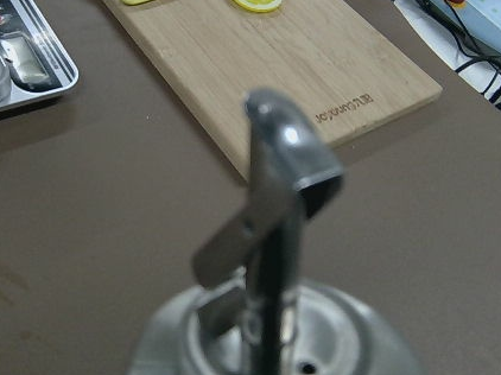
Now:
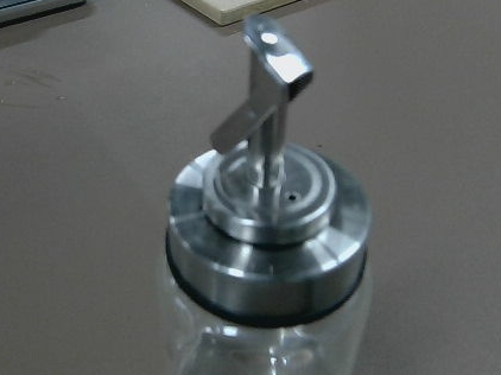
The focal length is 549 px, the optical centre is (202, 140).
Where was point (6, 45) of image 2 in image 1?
out of view
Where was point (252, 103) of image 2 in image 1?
moved
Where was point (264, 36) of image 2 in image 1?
moved
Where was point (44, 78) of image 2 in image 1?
[3, 280]
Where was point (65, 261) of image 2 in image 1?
out of view
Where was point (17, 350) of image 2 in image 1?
out of view
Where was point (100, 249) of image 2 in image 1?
out of view
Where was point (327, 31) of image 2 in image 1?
[381, 218]
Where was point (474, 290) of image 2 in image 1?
out of view
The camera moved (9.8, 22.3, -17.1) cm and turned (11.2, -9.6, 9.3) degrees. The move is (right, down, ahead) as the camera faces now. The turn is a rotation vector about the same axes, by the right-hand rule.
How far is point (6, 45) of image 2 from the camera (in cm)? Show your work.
Same point in image 1: out of view, so can't triangulate
Depth ≈ 55.3 cm
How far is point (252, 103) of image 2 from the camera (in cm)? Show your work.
Same point in image 1: it moved, so can't triangulate
Depth ≈ 15.9 cm
